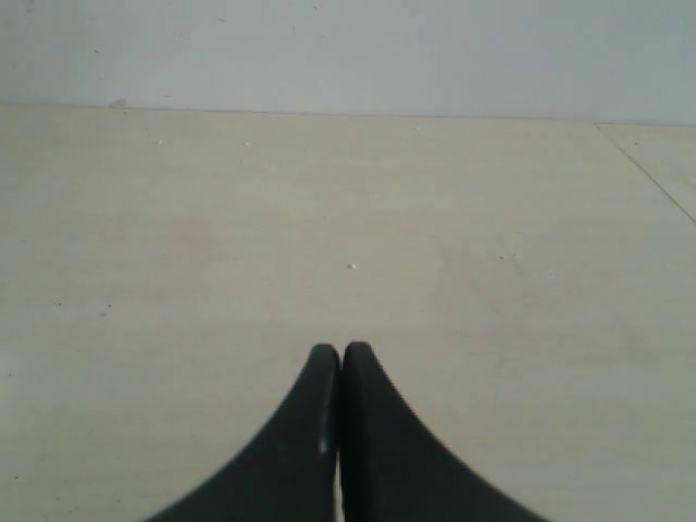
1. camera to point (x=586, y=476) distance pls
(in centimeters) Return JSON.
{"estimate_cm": 29.3}
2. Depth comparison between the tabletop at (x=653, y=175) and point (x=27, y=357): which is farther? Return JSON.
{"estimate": "tabletop at (x=653, y=175)"}
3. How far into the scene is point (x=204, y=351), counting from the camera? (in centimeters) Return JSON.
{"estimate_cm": 35.1}
